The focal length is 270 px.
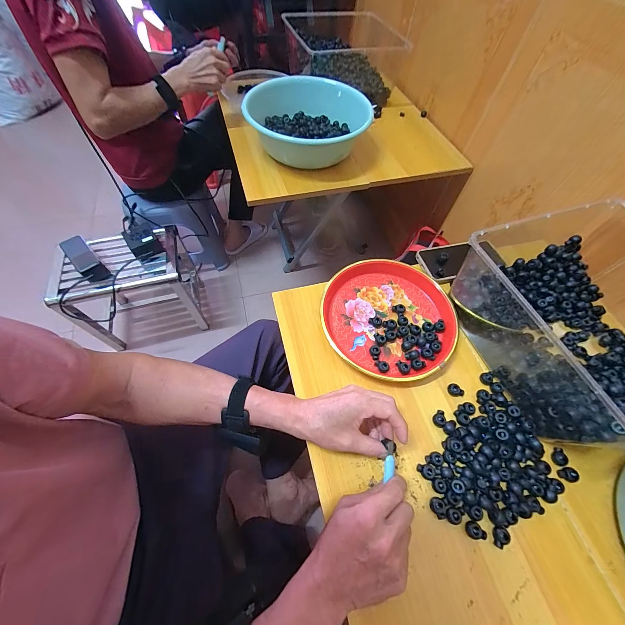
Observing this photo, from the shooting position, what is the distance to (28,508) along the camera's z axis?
0.209 m

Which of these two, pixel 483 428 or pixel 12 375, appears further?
pixel 483 428

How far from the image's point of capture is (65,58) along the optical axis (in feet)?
1.414

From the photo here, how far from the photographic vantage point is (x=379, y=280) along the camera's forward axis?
1.645ft

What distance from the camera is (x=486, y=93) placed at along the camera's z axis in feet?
1.943

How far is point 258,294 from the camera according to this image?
103.2 centimetres

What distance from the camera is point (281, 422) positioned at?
0.334 metres

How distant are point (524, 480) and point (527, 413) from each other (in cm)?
8.7

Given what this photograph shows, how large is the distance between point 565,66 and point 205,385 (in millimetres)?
744

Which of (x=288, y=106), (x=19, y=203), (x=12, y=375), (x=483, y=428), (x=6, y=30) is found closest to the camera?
(x=12, y=375)

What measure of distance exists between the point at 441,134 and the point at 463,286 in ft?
1.766

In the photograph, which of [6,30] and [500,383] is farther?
[6,30]

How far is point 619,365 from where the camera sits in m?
0.410

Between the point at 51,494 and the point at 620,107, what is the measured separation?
2.738 ft

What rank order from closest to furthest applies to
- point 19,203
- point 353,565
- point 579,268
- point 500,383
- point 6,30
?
1. point 353,565
2. point 500,383
3. point 579,268
4. point 6,30
5. point 19,203

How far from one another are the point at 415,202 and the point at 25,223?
1724 mm

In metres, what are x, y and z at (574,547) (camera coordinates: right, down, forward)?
(0.307, 0.276, 0.318)

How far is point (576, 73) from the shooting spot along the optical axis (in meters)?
0.436

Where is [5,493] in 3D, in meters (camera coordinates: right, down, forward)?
(-0.220, 0.130, 0.195)

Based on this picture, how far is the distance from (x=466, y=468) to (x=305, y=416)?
0.219 m

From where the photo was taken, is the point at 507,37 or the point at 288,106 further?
the point at 288,106

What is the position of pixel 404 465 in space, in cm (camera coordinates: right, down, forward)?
(12.3, 20.3, 36.1)

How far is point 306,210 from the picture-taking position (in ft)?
3.913
